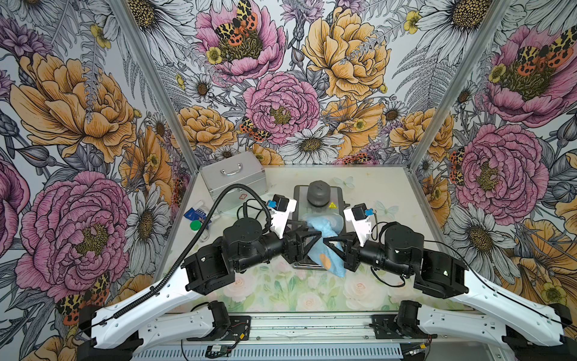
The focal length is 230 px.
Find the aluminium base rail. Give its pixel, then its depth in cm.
(294, 328), 76.9 cm
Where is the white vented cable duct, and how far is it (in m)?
(194, 352), 0.714 m
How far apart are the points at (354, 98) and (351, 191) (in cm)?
43.4
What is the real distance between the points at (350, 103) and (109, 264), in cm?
105.2
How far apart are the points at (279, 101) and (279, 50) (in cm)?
19.7
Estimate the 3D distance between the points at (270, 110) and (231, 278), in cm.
77.6
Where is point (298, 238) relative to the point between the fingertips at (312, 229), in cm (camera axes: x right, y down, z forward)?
-3.9, 0.4, -8.3
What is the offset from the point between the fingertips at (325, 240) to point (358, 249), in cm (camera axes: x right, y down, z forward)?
6.2, 0.0, -9.0
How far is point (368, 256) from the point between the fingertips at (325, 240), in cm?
12.3
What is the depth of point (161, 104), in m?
0.951
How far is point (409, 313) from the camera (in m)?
0.661
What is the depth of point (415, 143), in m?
1.173
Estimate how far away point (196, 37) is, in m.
0.806
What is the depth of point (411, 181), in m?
1.205
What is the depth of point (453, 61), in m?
0.871
